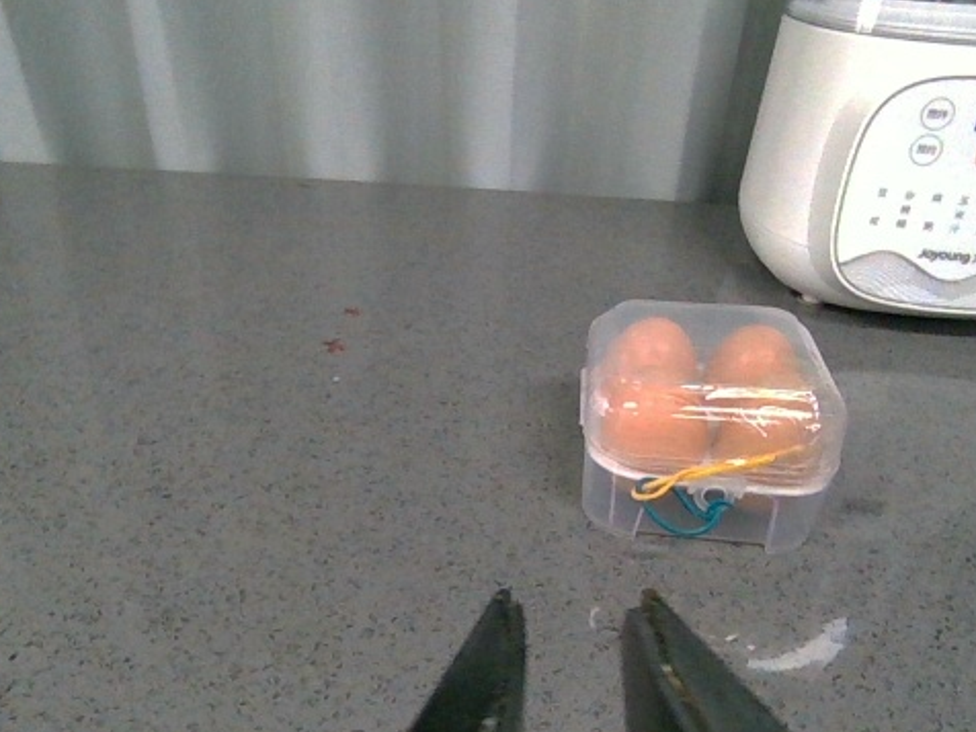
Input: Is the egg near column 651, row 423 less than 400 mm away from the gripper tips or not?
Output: yes
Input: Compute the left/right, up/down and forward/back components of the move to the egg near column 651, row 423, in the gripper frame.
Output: right: 51 mm; down: 77 mm; forward: 193 mm
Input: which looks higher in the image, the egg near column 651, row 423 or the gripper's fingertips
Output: the egg near column 651, row 423
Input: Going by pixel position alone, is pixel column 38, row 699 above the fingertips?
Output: no
